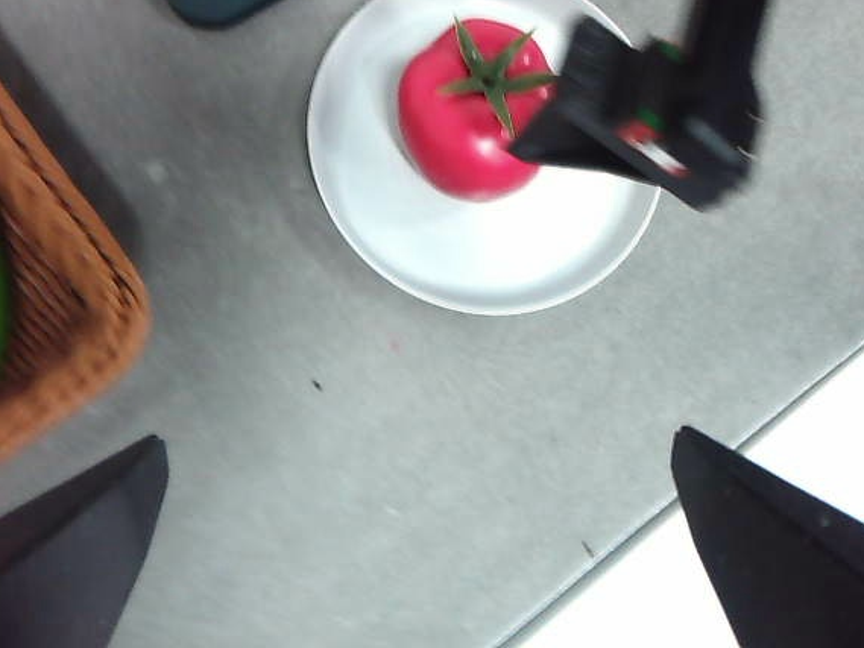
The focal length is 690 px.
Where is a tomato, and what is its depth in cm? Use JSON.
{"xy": [457, 132], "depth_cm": 32.2}
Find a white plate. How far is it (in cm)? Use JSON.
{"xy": [530, 249], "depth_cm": 36.5}
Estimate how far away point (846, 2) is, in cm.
41.1
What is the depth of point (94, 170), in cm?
34.8
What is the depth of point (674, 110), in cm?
19.2
